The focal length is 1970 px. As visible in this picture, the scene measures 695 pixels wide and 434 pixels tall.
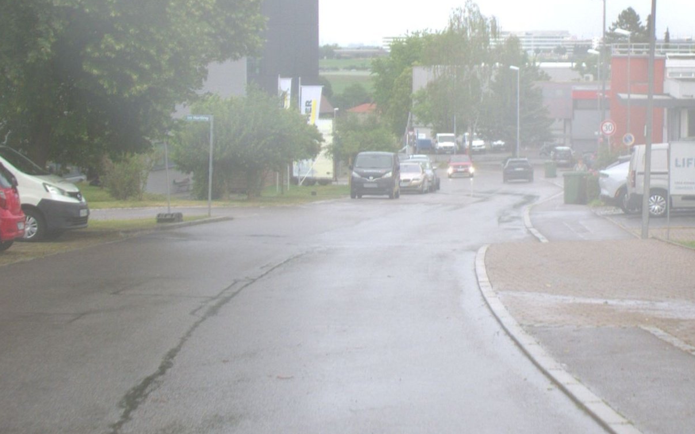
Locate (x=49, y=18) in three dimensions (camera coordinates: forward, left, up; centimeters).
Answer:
(2908, 440, 292)

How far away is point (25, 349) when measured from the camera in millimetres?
16424

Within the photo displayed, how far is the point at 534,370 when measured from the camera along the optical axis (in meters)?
15.2

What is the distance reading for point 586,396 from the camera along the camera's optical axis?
531 inches

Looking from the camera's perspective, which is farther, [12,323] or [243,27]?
[243,27]

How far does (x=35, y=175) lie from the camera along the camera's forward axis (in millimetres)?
35111

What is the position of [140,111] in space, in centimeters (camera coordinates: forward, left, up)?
(3847, 404, 204)

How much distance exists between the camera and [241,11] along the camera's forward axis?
128 feet

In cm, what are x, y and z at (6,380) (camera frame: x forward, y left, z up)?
(1380, 239, -114)

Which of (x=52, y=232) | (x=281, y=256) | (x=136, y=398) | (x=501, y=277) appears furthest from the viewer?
(x=52, y=232)

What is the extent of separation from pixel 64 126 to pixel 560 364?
23991 mm

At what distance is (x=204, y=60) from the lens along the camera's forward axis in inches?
1459

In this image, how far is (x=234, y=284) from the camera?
82.0 ft

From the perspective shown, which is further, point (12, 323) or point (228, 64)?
point (228, 64)

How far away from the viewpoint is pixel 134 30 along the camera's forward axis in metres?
34.4

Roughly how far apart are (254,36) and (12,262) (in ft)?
37.7

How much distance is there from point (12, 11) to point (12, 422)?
1786 centimetres

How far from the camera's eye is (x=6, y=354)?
1568cm

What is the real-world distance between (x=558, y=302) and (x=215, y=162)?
44386mm

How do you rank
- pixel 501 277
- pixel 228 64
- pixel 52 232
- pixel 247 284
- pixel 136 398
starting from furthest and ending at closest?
1. pixel 228 64
2. pixel 52 232
3. pixel 501 277
4. pixel 247 284
5. pixel 136 398

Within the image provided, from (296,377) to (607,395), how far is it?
2380mm

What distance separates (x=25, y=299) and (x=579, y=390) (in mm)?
9512

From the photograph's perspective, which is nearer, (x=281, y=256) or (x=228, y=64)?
(x=281, y=256)
